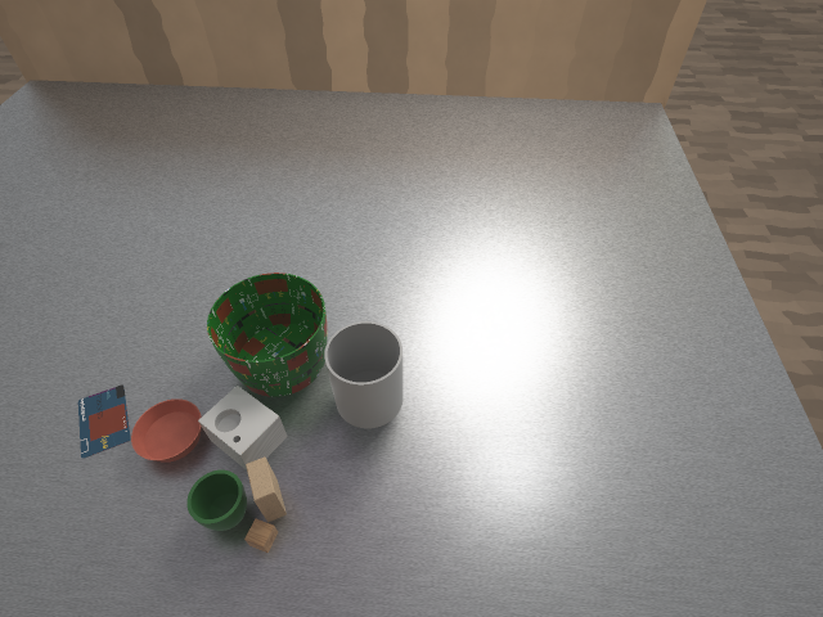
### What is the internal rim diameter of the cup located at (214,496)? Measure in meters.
0.05 metres

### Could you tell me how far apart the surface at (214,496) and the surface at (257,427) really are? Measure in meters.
0.09 metres

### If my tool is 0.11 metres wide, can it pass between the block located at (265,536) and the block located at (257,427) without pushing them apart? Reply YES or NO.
NO

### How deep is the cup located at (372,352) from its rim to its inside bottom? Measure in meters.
0.10 metres

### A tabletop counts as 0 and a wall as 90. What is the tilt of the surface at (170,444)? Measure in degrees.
0 degrees

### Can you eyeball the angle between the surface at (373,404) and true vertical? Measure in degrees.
1 degree

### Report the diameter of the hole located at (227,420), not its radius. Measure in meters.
0.03 metres

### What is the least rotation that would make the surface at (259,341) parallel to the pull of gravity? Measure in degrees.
88 degrees

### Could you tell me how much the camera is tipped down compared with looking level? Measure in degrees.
49 degrees

